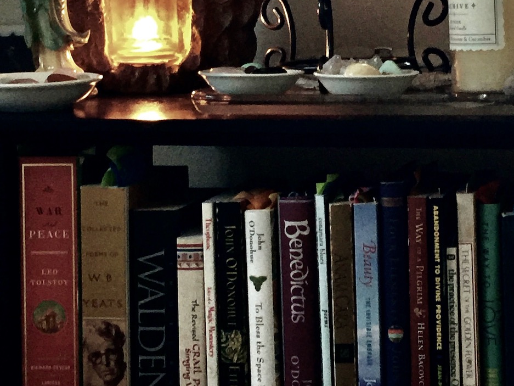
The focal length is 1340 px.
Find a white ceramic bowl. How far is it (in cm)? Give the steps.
Location: (248, 82)
Edge pixels: (198, 72), (296, 80)
Size in pixels = √((296 - 198)² + (80 - 72)²) = 98 px
Actual size ≈ 7.7 cm
Distance = focal length × actual size / size in pixels = 1340 × 7.7 / 98 = 105.3 cm
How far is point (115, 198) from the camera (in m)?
1.024
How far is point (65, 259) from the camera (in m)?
1.030
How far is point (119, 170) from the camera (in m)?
1.029
